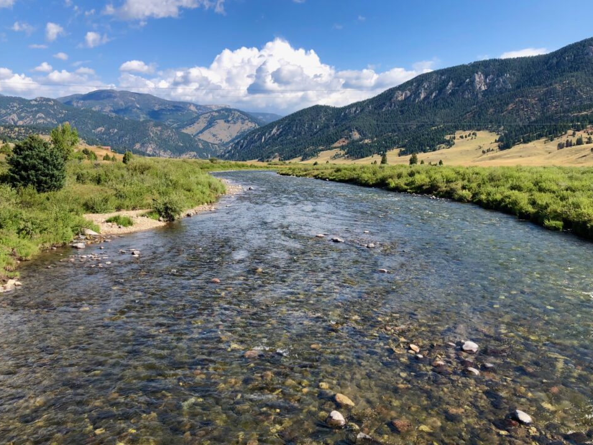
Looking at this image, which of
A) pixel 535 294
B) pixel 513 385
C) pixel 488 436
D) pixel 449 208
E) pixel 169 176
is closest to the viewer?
pixel 488 436

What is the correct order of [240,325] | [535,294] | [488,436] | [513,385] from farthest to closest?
[535,294]
[240,325]
[513,385]
[488,436]

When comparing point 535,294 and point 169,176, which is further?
point 169,176

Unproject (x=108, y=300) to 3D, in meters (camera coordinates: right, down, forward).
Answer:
(-6.87, 2.84, 12.94)

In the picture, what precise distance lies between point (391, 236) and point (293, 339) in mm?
15021

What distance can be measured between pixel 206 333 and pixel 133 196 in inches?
993

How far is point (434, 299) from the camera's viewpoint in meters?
13.1

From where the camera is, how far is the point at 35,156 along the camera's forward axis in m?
27.7

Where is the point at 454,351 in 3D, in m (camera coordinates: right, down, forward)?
(4.31, 3.52, 9.56)

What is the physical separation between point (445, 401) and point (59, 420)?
7.98 meters

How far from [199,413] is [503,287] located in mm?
12449

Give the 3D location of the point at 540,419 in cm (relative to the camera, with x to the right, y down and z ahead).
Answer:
(493, 397, 705)

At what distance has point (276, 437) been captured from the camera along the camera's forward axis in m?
6.69

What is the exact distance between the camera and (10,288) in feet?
45.9

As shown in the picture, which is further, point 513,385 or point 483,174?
point 483,174

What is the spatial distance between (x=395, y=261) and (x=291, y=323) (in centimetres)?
857

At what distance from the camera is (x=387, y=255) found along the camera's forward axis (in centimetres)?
1896

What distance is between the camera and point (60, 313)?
39.0ft

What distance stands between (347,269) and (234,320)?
680 cm

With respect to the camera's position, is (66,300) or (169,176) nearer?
(66,300)

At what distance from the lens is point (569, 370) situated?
8.67 m

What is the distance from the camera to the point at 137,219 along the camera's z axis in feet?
89.5

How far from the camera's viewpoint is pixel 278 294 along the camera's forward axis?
44.6ft
